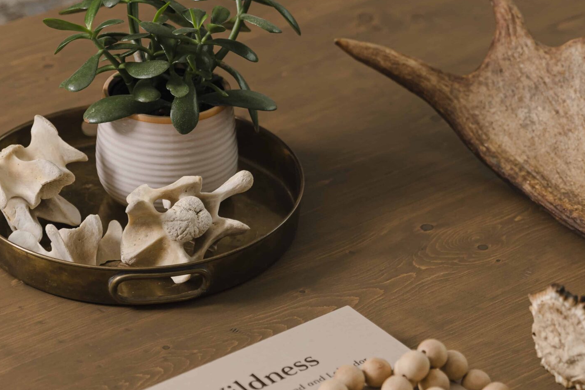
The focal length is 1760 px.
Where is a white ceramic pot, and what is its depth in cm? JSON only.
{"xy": [165, 151], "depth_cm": 137.9}
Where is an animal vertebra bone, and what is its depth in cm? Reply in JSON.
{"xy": [178, 222], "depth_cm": 133.8}
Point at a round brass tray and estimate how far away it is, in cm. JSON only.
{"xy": [152, 281], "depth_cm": 133.2}
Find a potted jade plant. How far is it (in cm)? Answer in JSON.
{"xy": [163, 55], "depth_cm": 138.4}
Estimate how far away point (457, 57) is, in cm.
166.5
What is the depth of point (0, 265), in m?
1.371
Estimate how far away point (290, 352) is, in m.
1.265
